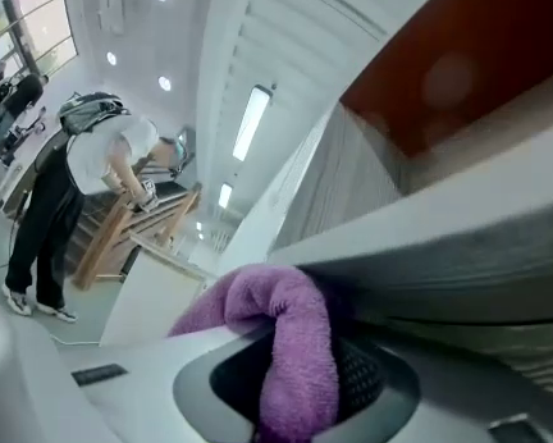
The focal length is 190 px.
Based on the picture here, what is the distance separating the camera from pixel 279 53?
56.16 inches

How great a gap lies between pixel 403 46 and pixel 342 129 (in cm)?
10.8

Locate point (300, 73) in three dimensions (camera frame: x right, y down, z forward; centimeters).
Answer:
(18.6, -139.7, 152.9)

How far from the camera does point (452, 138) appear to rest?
0.529 feet

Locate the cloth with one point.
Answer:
(286, 354)

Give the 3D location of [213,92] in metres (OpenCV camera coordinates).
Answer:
(-0.784, -1.489, 1.983)

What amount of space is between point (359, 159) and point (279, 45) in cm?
192.6

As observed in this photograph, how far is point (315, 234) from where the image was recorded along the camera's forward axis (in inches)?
5.52

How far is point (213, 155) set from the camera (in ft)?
10.88

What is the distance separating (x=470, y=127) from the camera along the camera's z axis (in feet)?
0.46

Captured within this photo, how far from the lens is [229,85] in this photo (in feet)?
6.40

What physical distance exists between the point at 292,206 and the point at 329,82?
1.91 meters

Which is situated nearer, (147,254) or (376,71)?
(376,71)

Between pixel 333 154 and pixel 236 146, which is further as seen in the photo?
pixel 236 146

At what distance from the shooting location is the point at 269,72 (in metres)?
1.64

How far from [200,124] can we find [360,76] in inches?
112.36

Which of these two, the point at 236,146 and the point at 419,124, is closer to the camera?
the point at 419,124

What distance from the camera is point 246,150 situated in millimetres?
2358
